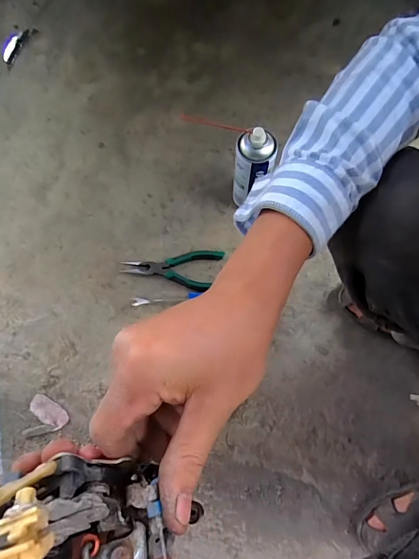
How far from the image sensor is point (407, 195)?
24.0 cm

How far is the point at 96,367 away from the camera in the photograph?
62.7 centimetres

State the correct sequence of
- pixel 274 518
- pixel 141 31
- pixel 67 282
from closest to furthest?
pixel 274 518 → pixel 67 282 → pixel 141 31

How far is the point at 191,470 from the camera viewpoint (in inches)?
6.82

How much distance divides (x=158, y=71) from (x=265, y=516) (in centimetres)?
91.1

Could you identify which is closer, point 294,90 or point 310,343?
point 310,343

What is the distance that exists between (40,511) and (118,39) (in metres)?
0.959

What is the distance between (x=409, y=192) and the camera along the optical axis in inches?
9.46

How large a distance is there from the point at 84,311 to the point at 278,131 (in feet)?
1.788

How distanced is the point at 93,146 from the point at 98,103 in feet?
0.337

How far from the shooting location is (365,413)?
60.9 cm

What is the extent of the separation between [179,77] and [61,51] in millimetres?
286

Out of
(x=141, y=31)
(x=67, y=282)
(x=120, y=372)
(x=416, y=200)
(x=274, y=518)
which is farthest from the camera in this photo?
(x=141, y=31)

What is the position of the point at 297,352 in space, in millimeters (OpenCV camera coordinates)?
(155, 130, 629)

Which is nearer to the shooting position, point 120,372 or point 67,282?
point 120,372

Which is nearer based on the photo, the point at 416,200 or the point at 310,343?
the point at 416,200

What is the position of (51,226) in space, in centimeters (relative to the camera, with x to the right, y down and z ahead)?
(-31.3, -10.3, 70.8)

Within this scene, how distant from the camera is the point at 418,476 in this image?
0.567m

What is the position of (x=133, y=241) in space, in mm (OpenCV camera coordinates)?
(-149, -74, 703)

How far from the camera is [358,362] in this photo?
0.625 meters

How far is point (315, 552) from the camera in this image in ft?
1.838

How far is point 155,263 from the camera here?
26.77 inches

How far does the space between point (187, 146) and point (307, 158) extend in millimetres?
553
